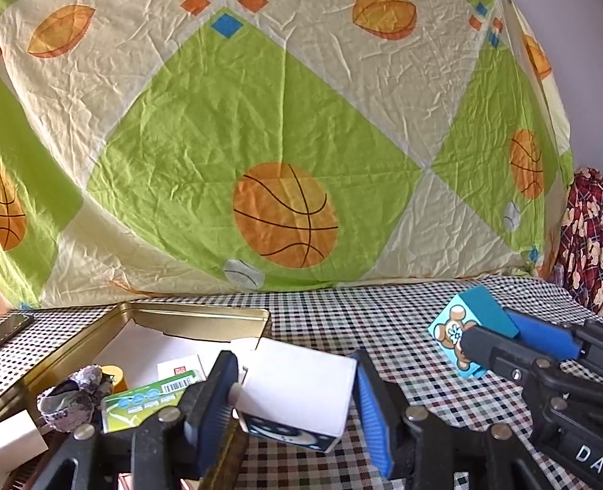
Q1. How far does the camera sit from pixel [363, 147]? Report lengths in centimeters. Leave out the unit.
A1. 43.1

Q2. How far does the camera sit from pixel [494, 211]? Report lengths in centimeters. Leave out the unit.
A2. 50.7

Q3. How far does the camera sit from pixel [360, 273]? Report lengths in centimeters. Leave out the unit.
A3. 48.2

